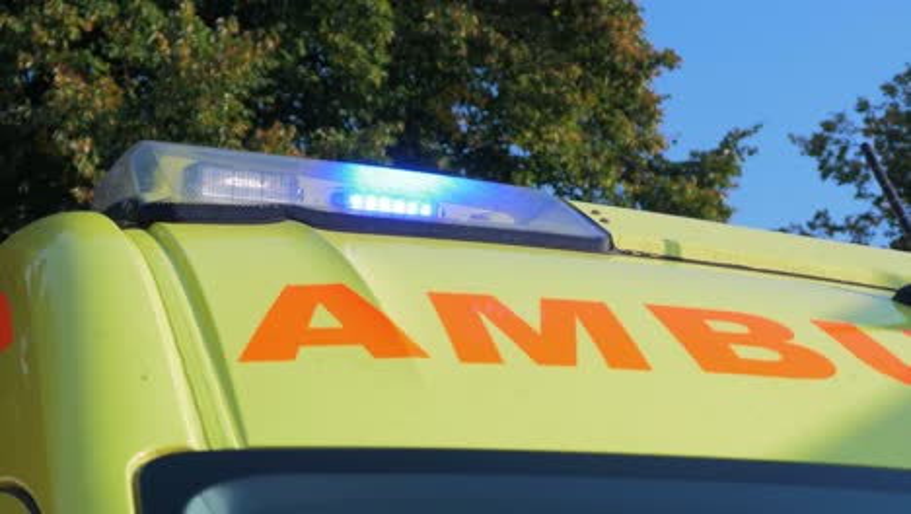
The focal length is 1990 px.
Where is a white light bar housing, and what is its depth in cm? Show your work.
Pixel: (331, 197)
Edges: (106, 178), (608, 236)
Size in the image = sqrt((608 - 106)^2 + (236 - 178)^2) = 505 px
Real size: about 106.5 cm
Distance from the camera = focal length * real size / size in the image = 1990 * 106.5 / 505 = 419.7 cm
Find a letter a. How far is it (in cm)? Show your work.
Pixel: (347, 333)
Edges: (259, 326), (425, 353)
Size in the image = sqrt((425 - 259)^2 + (353 - 326)^2) = 168 px
Real size: about 29.7 cm
Distance from the camera = focal length * real size / size in the image = 1990 * 29.7 / 168 = 351.8 cm
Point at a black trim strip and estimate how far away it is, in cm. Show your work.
Pixel: (355, 222)
Edges: (106, 211), (612, 246)
Size in the image = sqrt((612 - 106)^2 + (246 - 211)^2) = 507 px
Real size: about 101.3 cm
Distance from the camera = focal length * real size / size in the image = 1990 * 101.3 / 507 = 397.6 cm
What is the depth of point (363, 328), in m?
3.535
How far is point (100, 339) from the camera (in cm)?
335.4
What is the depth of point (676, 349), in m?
3.663
